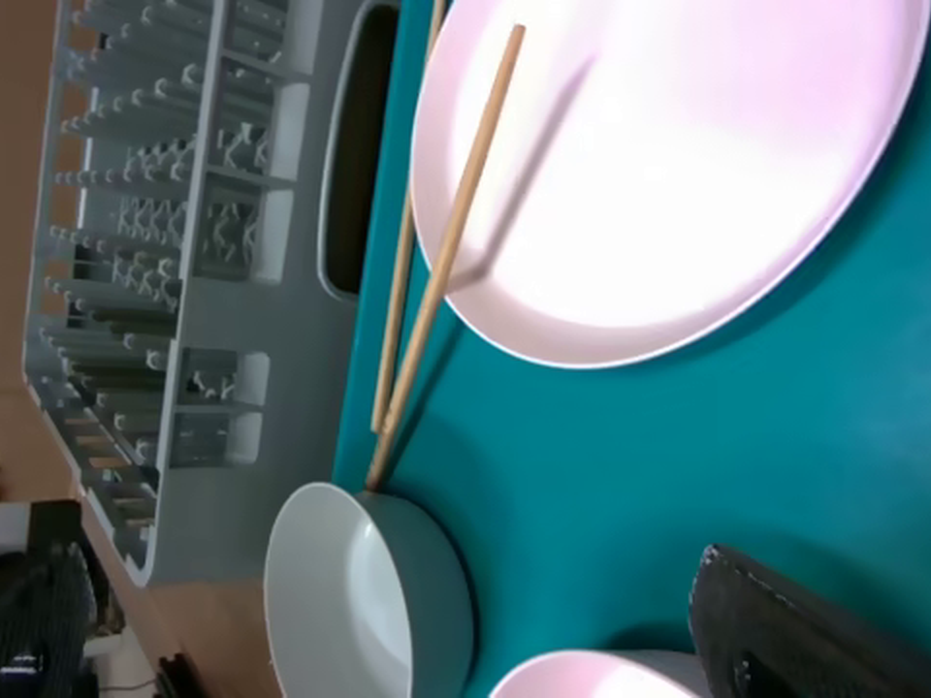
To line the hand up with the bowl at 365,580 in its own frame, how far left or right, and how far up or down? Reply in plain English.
The alignment correction needed for the bowl at 365,580 in gripper coordinates is 1.3 centimetres to the left and 17.5 centimetres down.
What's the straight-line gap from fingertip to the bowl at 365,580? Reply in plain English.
24.8 centimetres away.
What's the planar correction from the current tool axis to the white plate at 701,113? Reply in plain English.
The alignment correction needed for the white plate at 701,113 in gripper coordinates is 9.9 centimetres to the right and 5.6 centimetres up.
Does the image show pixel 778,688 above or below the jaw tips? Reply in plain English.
In the image, pixel 778,688 is below the jaw tips.
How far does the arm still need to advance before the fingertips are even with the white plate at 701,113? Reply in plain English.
14.1 centimetres along the approach axis.
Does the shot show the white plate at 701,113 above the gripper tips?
Yes.
